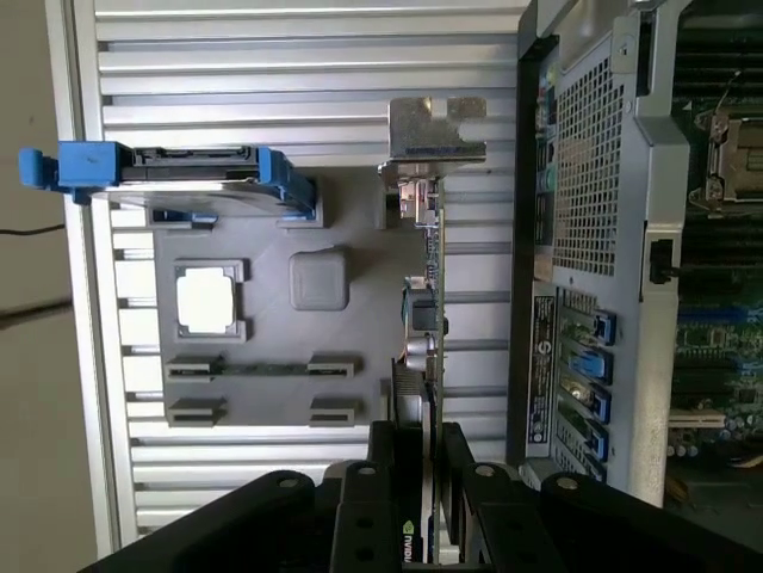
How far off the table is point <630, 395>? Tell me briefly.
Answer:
Its height is 164 millimeters.
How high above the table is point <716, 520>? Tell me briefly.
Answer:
It's 90 millimeters up.
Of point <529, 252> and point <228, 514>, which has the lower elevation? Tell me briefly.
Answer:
It's point <529, 252>.
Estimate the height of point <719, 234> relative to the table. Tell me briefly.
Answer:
It's 22 millimeters up.
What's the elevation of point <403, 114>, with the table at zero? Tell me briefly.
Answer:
It's 222 millimeters up.
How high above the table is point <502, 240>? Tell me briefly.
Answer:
It's 0 millimeters up.
